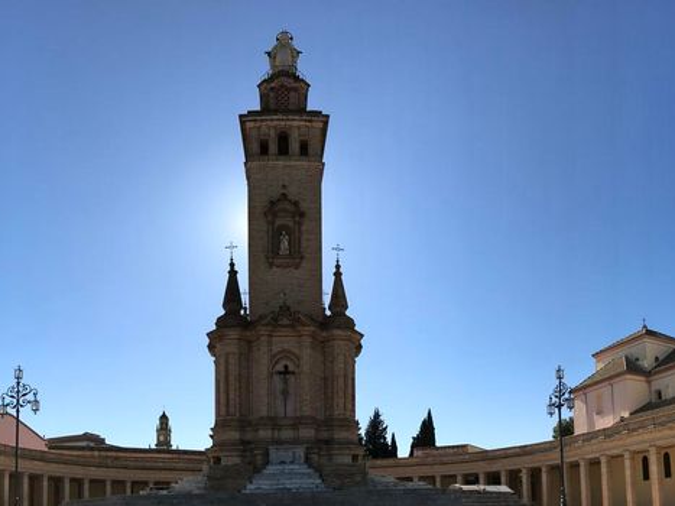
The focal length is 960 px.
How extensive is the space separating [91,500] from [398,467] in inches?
1281

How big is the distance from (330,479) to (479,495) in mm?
7303

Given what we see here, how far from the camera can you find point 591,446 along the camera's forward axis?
60.6 m

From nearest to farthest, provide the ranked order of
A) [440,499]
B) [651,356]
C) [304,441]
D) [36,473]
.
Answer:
[440,499], [304,441], [36,473], [651,356]

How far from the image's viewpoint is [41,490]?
59988mm

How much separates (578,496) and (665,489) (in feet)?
26.0

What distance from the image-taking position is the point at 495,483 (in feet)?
226

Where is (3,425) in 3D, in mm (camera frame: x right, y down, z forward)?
(-24257, 12583, 68041)

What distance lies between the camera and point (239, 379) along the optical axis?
1897 inches

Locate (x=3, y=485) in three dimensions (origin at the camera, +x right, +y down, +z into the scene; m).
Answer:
(-20.30, 14.14, 56.93)

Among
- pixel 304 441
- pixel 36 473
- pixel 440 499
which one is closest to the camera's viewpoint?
pixel 440 499

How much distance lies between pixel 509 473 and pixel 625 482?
10.0m

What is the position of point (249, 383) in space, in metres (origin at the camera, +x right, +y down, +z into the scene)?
(-4.48, 6.63, 48.54)

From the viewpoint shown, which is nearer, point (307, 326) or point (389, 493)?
point (389, 493)

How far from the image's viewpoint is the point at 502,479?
67458 mm

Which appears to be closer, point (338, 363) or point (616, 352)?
point (338, 363)

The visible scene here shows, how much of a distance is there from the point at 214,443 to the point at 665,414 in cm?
2554

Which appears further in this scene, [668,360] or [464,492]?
[668,360]

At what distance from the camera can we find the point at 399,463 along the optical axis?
2773 inches

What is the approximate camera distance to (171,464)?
6638 cm

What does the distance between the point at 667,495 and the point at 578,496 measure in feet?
26.3

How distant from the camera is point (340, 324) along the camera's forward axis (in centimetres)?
4984

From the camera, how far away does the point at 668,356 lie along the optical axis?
69402 mm
